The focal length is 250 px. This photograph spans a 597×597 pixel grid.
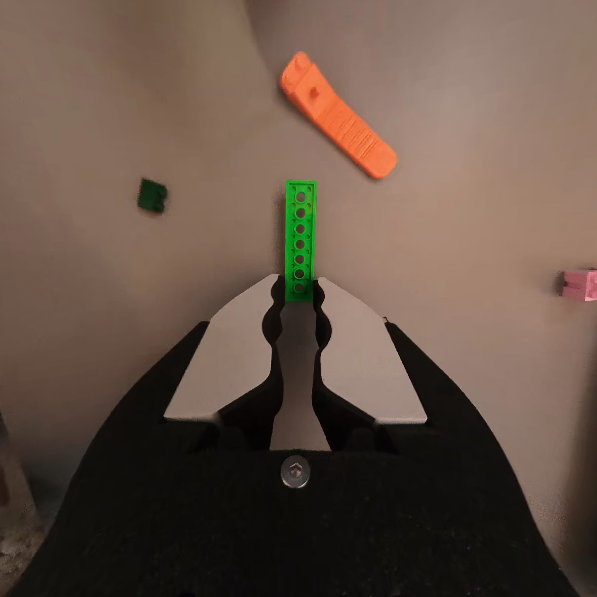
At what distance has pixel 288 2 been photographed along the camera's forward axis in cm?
12.5

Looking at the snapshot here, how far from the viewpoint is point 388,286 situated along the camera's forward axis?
154 mm

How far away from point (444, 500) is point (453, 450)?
14mm

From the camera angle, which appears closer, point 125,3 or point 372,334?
point 372,334

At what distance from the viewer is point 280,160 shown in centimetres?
14.1

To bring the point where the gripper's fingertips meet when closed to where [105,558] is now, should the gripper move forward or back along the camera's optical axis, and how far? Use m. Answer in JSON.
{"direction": "back", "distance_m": 0.104}

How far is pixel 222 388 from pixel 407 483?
0.05 metres

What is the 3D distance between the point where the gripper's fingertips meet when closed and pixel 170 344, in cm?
9.8

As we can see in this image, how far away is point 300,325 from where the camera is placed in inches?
6.34

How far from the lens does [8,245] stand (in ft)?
0.52

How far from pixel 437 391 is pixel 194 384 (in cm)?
6.8

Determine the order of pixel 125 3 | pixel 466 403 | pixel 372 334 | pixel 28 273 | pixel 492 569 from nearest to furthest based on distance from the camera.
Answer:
pixel 492 569 < pixel 466 403 < pixel 372 334 < pixel 125 3 < pixel 28 273

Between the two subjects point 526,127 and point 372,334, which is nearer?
point 372,334

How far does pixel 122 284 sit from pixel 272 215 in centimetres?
10.6

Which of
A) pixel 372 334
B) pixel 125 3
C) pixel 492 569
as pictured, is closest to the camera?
pixel 492 569

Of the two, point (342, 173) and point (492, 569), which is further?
point (342, 173)

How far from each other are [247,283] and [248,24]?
5.27 inches

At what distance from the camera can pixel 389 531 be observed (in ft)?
0.14

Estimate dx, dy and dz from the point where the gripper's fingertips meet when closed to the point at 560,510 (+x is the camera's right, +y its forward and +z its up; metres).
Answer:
(0.187, 0.036, -0.161)

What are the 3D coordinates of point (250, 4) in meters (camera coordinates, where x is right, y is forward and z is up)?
(-0.024, 0.126, 0.148)

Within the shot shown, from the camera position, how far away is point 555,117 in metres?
0.13

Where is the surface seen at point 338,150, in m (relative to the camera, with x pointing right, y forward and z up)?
(0.022, 0.139, 0.082)

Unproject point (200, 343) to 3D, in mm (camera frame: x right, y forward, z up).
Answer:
(-33, 84, -15)

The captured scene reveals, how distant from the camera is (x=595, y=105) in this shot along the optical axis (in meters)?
0.13

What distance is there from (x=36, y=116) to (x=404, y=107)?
205mm

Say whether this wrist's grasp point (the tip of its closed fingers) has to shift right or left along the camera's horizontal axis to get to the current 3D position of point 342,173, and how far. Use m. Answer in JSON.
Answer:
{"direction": "right", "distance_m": 0.025}

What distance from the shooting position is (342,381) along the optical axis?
7.2 cm
